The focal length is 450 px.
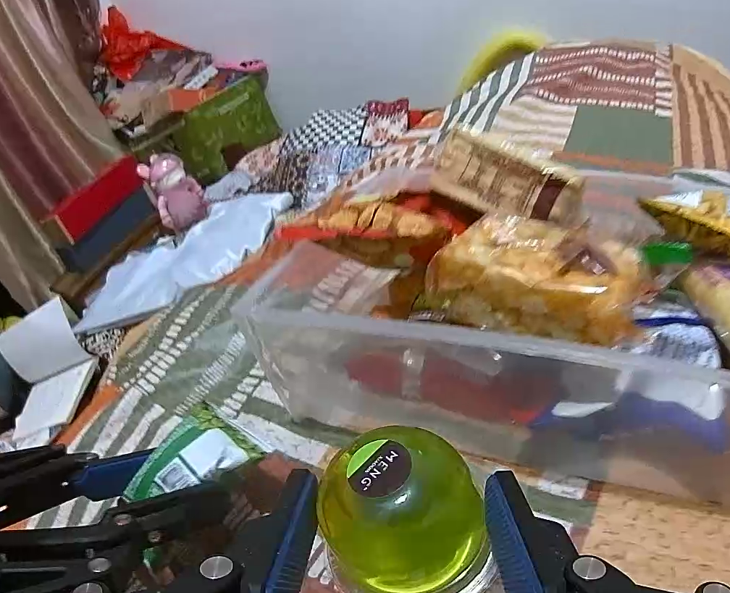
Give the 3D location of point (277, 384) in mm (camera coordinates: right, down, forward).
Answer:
(-44, 43, 219)

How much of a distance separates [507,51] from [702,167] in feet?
3.986

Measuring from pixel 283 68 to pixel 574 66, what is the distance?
1.459 meters

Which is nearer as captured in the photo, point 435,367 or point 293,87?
point 435,367

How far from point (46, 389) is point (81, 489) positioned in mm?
712

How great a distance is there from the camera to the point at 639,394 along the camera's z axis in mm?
118

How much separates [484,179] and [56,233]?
1.137m

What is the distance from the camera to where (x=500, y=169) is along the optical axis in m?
0.206

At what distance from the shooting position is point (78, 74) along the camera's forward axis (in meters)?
1.537

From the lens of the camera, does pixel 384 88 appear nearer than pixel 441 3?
No

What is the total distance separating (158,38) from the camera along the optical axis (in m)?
1.680

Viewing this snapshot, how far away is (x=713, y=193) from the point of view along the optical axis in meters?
0.159

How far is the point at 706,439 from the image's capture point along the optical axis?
112 millimetres

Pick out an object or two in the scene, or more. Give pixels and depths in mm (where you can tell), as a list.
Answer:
- clear plastic bin (555, 393)
- green snack bag (193, 455): 170 mm
- green jelly cup (403, 524): 97 mm

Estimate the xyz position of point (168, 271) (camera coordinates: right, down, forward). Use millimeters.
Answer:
(-354, -55, 757)

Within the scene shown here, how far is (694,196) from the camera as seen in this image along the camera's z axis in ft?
0.535

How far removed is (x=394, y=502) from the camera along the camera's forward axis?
0.317 feet

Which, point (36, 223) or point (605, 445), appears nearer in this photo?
point (605, 445)
